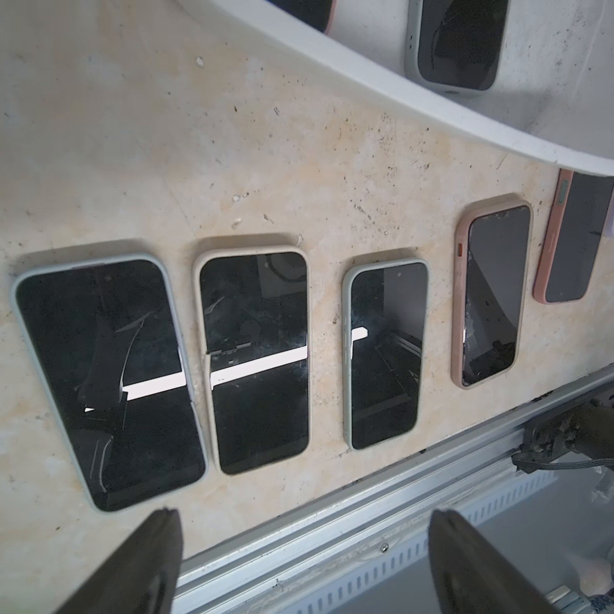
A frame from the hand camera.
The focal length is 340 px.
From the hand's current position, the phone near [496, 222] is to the right.
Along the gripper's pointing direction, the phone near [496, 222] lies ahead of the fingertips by 22cm.
